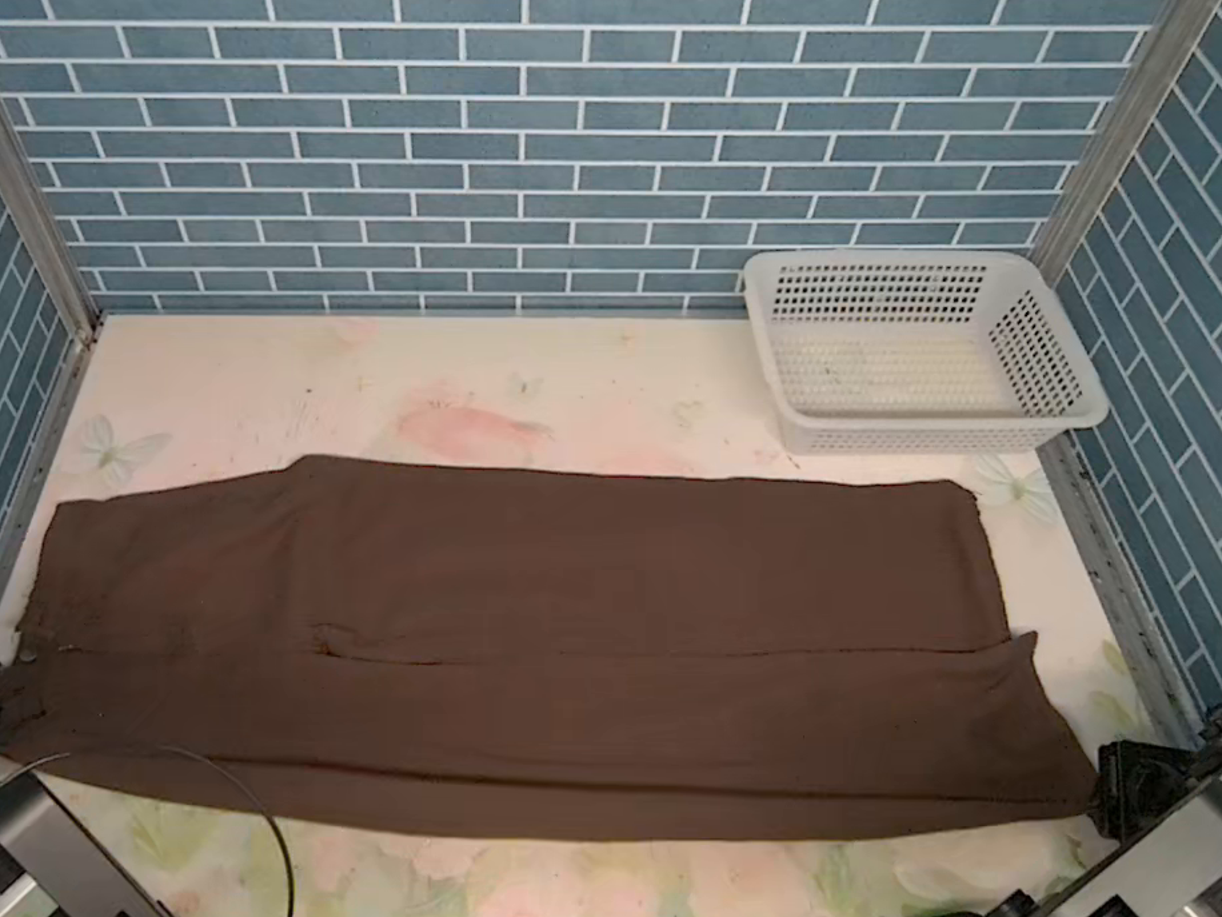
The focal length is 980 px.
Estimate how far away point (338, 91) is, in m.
1.04
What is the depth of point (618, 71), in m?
1.01
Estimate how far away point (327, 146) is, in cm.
107.9
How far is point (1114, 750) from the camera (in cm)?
78.2
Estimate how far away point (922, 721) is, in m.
0.91
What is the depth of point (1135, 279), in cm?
105.4
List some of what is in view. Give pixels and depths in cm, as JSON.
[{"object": "white plastic basket", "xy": [862, 351], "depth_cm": 120.0}]
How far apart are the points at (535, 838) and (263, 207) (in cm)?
73.5
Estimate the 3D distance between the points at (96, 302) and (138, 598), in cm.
46.4
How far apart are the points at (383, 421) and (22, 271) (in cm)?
45.7
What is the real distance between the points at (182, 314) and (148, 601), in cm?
43.9
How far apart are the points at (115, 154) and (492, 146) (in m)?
0.42
